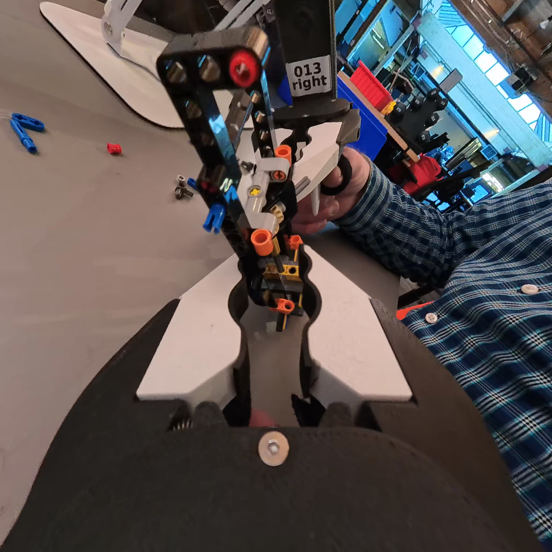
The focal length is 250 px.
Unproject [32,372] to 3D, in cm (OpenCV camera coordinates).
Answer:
(-10.6, 4.2, 10.9)

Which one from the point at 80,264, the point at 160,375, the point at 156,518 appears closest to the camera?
the point at 156,518

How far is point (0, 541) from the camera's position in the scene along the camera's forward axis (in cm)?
8.4

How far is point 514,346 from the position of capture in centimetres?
19.0

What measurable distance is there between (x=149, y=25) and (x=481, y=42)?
23.437ft

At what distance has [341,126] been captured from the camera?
7.68 inches

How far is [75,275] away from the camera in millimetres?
140

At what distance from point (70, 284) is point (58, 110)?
6.06 inches

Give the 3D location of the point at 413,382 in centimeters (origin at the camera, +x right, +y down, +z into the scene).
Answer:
(3.6, 2.8, 6.5)

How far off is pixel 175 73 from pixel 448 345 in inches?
10.66

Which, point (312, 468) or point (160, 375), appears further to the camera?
point (160, 375)

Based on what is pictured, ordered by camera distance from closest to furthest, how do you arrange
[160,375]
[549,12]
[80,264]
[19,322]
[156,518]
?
[156,518], [160,375], [19,322], [80,264], [549,12]

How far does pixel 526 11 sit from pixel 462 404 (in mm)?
7016

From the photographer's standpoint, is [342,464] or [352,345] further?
[352,345]

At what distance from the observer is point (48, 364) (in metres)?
0.114

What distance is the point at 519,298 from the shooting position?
213 millimetres

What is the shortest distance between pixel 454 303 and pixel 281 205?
21.2 centimetres

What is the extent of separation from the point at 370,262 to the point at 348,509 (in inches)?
15.31

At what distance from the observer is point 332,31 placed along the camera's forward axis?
0.650 feet

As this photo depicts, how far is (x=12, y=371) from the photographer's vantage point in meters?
0.106

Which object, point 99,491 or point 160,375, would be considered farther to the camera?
point 160,375

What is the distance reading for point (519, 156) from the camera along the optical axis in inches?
196.59

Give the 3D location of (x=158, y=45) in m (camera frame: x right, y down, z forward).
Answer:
(-0.163, -0.319, 0.344)
